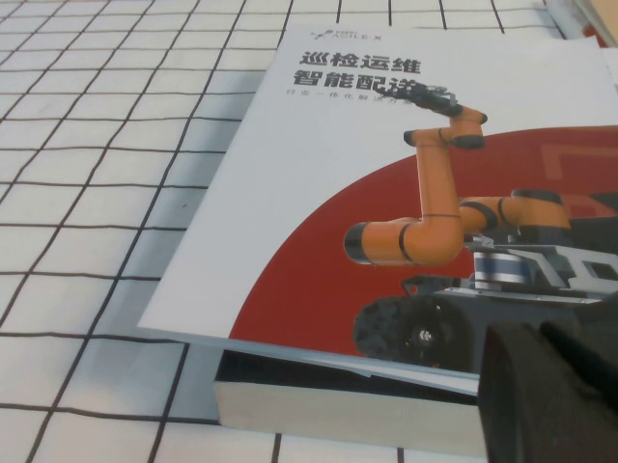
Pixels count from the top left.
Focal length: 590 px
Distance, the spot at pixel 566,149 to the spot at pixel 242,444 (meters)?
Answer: 0.203
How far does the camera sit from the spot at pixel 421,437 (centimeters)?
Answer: 22.7
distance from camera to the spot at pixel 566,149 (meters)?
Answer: 0.287
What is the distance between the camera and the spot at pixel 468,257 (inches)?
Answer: 9.1
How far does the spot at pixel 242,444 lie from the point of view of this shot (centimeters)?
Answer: 24.0
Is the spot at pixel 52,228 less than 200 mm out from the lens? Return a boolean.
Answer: false
